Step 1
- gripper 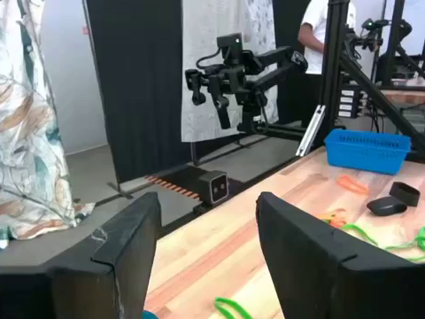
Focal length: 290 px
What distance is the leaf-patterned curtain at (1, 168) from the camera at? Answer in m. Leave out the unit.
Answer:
1.28
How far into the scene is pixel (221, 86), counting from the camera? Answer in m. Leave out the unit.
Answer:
0.85
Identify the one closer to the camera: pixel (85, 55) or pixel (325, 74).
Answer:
pixel (325, 74)
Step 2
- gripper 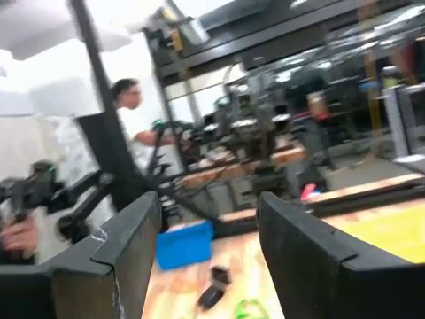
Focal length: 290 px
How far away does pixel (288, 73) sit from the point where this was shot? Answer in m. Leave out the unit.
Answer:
3.76
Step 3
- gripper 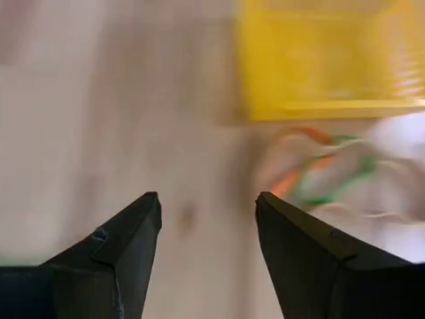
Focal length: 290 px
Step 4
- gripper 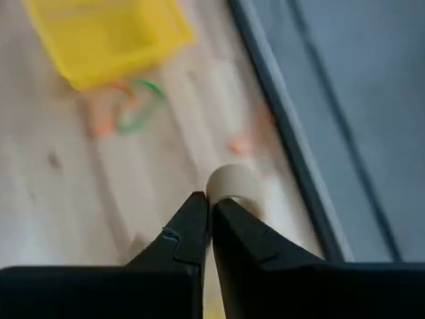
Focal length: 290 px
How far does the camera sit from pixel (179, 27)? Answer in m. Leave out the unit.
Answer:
0.33
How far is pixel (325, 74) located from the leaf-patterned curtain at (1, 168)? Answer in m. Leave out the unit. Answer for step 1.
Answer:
1.42
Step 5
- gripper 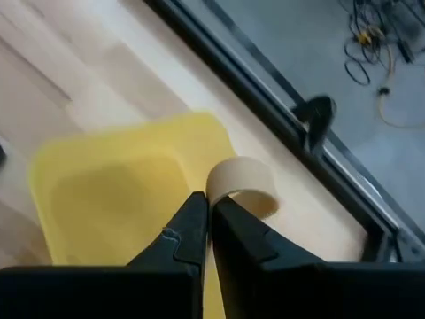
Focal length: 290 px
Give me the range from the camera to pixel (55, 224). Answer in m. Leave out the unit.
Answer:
0.19
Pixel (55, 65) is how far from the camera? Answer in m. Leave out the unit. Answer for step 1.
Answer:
2.28
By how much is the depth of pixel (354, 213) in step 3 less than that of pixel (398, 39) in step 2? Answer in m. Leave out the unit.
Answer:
3.43
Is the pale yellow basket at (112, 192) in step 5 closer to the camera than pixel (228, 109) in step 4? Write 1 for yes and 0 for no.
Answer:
1
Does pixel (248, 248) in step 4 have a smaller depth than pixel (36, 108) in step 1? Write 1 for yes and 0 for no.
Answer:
1
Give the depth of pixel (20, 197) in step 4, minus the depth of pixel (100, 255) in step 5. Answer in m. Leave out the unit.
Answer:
0.07
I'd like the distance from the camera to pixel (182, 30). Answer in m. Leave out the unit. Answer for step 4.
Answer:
0.33
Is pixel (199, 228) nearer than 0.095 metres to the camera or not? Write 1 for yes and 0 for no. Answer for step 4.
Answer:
1
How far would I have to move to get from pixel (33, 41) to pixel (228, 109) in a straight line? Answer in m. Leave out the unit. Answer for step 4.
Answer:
0.25
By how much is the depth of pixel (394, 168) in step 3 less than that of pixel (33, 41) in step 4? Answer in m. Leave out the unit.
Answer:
0.07
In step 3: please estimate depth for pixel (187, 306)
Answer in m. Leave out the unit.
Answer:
0.18
